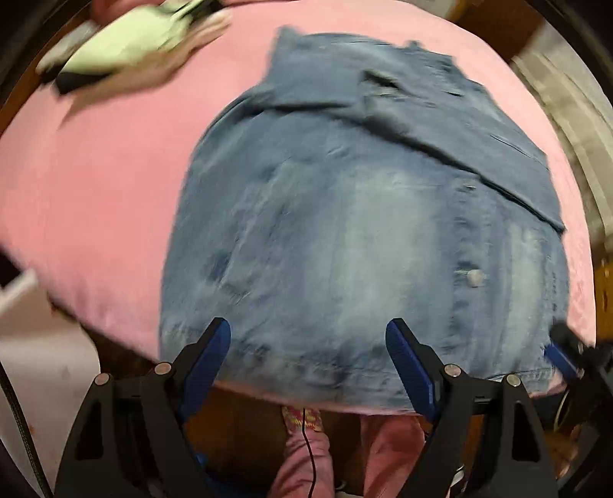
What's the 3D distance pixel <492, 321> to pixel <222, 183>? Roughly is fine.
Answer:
Just about 0.23 metres.
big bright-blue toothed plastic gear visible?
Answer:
No.
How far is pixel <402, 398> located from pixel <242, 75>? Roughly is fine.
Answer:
~0.42 metres
